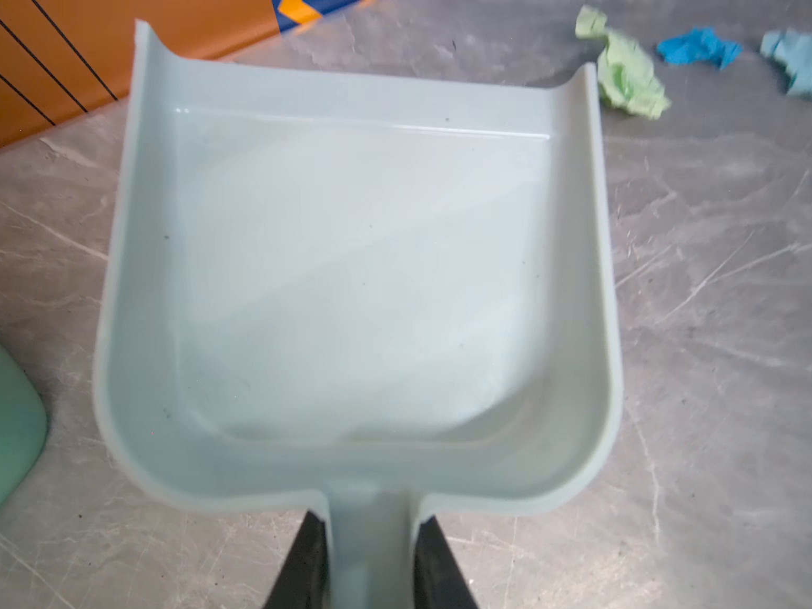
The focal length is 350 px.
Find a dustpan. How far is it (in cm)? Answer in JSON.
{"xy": [358, 353], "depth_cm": 11.0}
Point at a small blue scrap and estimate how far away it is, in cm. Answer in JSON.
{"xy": [699, 44], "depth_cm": 33.3}
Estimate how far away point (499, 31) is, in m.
0.37
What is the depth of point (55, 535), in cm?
26.3
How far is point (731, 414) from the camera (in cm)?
25.8
